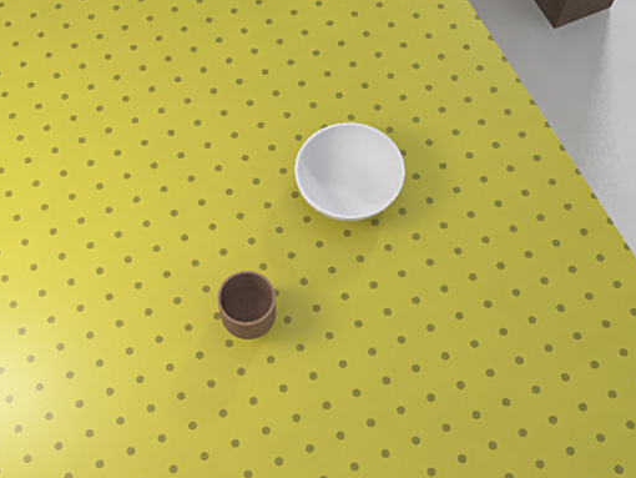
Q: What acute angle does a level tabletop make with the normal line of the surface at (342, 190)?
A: 90 degrees
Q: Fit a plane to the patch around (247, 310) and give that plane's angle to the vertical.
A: 90 degrees
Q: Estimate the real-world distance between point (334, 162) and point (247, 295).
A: 0.194 m
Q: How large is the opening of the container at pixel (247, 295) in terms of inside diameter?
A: 0.055 m
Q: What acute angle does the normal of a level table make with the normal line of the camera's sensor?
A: 25 degrees
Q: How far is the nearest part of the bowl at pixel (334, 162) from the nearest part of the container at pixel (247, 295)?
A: 0.102 m
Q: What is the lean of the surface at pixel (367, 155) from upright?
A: 52 degrees
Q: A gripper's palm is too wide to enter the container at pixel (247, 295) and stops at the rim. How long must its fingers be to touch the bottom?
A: 0.044 m
